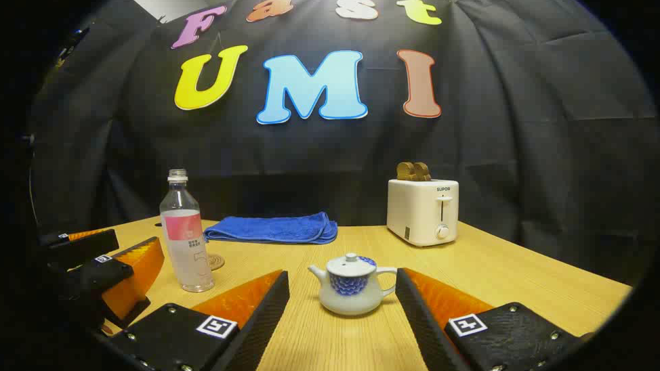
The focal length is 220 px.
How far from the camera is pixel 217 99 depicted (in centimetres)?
60.6

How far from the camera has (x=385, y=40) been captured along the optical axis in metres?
0.621

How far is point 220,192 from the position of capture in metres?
0.639

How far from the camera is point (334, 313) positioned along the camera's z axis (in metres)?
0.226

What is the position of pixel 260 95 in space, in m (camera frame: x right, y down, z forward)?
(-0.231, -0.331, 0.631)

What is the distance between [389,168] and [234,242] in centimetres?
49.8

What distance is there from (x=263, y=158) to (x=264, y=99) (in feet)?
0.725

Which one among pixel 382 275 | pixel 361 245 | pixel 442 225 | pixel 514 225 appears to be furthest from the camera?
pixel 514 225

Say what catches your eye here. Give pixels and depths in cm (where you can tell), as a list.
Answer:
- bottle (185, 242): 22.3 cm
- coaster (216, 261): 34.9 cm
- white toaster (423, 210): 42.8 cm
- small white teapot (350, 285): 21.1 cm
- table (340, 358)
- folded blue towel (272, 228): 54.1 cm

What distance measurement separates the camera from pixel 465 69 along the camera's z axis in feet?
2.015

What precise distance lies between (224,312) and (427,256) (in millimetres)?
405

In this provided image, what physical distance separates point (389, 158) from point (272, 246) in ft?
1.438

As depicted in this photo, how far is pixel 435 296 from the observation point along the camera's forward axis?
99 millimetres

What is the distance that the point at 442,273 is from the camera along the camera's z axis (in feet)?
1.009

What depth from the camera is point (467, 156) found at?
0.634 m

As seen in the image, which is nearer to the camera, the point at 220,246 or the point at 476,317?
the point at 476,317

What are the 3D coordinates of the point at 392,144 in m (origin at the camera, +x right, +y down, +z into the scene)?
(0.190, -0.143, 0.639)

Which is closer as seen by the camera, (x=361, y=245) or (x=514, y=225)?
(x=361, y=245)
